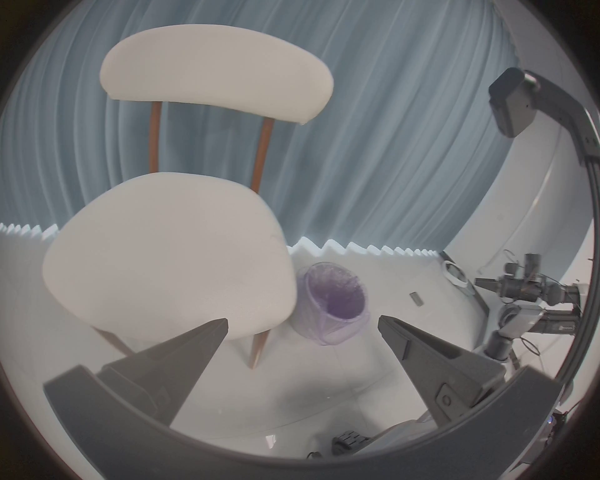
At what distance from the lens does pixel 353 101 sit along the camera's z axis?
1.538ft

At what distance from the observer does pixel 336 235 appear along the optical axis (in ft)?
3.693

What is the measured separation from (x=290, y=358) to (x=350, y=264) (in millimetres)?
710

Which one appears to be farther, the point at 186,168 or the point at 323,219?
the point at 323,219

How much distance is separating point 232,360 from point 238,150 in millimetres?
753

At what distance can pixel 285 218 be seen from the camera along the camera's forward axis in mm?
880

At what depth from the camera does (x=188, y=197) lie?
0.918 feet

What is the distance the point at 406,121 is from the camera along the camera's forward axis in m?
0.604

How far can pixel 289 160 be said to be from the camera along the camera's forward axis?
2.064ft

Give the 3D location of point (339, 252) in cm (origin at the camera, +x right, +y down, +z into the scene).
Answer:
(28.7, 8.7, 113.7)

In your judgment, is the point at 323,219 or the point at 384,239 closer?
the point at 323,219

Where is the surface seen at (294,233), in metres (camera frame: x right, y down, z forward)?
(-0.030, -0.041, 0.916)

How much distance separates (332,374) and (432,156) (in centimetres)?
128.9

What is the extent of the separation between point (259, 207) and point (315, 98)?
24.5 cm

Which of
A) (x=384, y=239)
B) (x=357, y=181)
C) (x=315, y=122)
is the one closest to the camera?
(x=315, y=122)

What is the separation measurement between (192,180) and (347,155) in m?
0.675

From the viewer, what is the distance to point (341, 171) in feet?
2.543

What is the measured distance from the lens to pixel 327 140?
595 mm

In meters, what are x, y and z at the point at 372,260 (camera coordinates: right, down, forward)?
(0.558, 0.156, 1.182)

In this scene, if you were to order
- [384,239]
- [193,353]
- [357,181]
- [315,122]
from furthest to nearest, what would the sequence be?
[384,239], [357,181], [315,122], [193,353]

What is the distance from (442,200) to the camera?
1.067 meters

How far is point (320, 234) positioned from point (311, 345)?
0.638 meters

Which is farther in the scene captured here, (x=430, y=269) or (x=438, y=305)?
(x=430, y=269)
